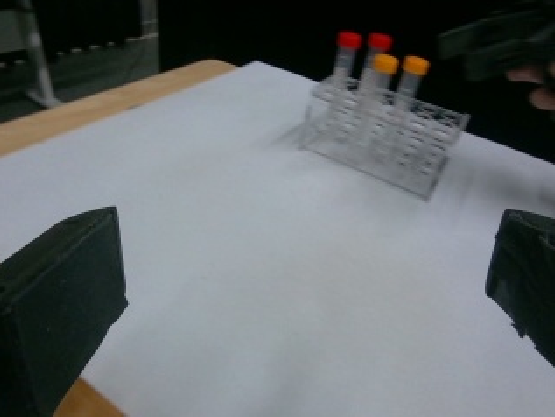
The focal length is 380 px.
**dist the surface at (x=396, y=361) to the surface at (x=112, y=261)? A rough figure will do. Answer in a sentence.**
They're about 22 centimetres apart.

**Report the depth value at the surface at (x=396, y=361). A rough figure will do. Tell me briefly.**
About 24 centimetres from the camera.

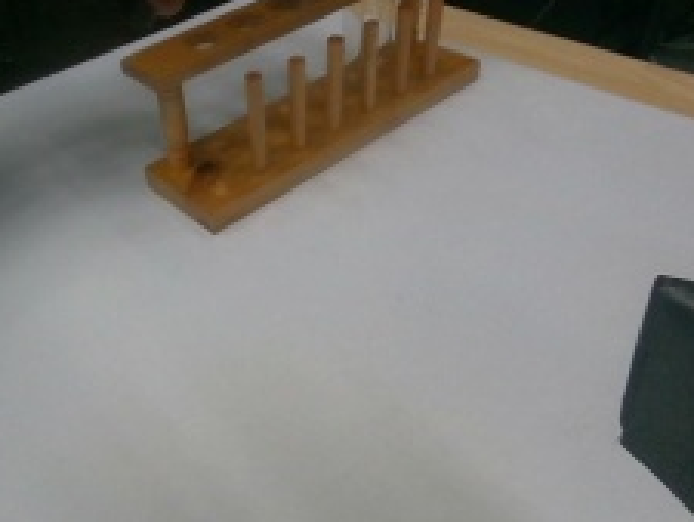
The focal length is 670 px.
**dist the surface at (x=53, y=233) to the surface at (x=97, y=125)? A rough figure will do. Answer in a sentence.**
They're about 12 centimetres apart.

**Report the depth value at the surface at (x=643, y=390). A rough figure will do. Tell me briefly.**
About 9 centimetres from the camera.

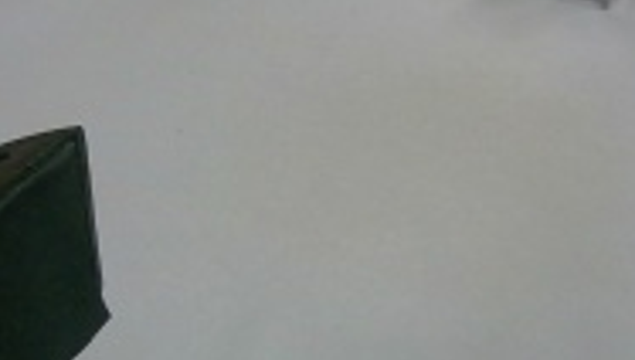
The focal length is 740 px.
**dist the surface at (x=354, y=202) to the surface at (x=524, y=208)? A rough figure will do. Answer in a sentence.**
They're about 6 centimetres apart.

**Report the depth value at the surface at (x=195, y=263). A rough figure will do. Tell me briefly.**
About 24 centimetres from the camera.

